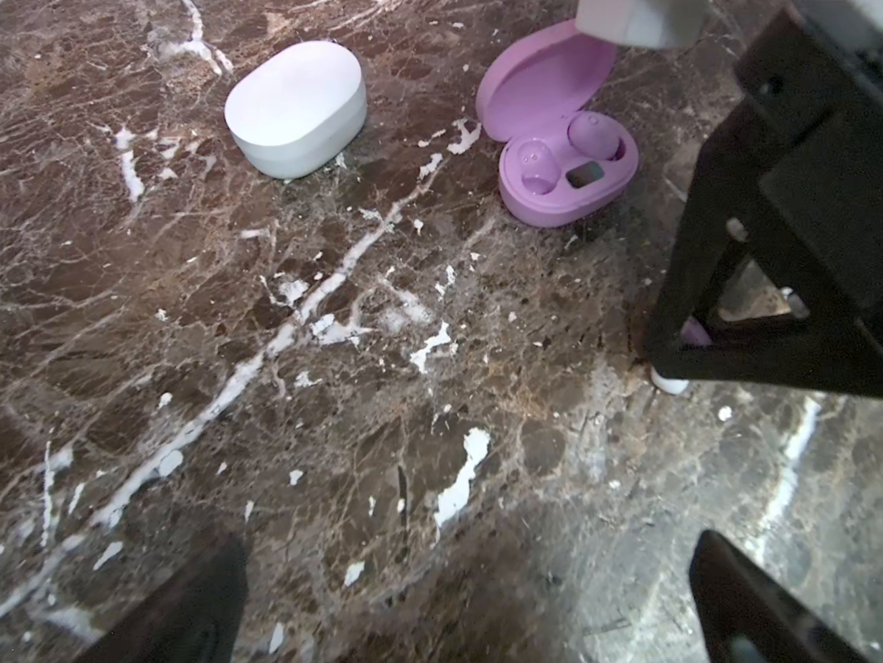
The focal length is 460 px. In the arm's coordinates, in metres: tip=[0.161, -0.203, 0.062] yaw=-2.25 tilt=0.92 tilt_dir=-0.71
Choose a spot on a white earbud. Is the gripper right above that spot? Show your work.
White earbud: pixel (670, 385)
Spot straight below the gripper: (450, 550)
Error right in the picture ≈ 0.081 m
Error up in the picture ≈ 0.050 m
Picture right, in the arm's axes = (cos(yaw), sin(yaw)) = (cos(-2.25), sin(-2.25)) = (-0.628, -0.778)
Picture up, in the arm's axes = (-sin(yaw), cos(yaw)) = (0.778, -0.628)
Move = error right × picture right + error up × picture up = 0.081 × (-0.628, -0.778) + 0.050 × (0.778, -0.628) = (-0.012, -0.094) m
Goal = tip + move = (0.161, -0.203) + (-0.012, -0.094) = (0.149, -0.297) m
Length of the move = √((-0.012)² + (-0.094)²) = 0.095 m
Lined up (within 0.02 m)? 0.095 ≥ 0.02, so no
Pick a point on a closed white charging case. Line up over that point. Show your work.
Closed white charging case: pixel (296, 109)
Spot straight below the gripper: (450, 550)
Error right in the picture ≈ -0.062 m
Error up in the picture ≈ 0.145 m
Picture right, in the arm's axes = (cos(yaw), sin(yaw)) = (cos(-2.25), sin(-2.25)) = (-0.628, -0.778)
Picture up, in the arm's axes = (-sin(yaw), cos(yaw)) = (0.778, -0.628)
Move = error right × picture right + error up × picture up = -0.062 × (-0.628, -0.778) + 0.145 × (0.778, -0.628) = (0.152, -0.043) m
Goal = tip + move = (0.161, -0.203) + (0.152, -0.043) = (0.313, -0.246) m
Length of the move = √(0.152² + (-0.043)²) = 0.158 m
Lined up before moving (within 0.02 m)? 0.158 ≥ 0.02, so no
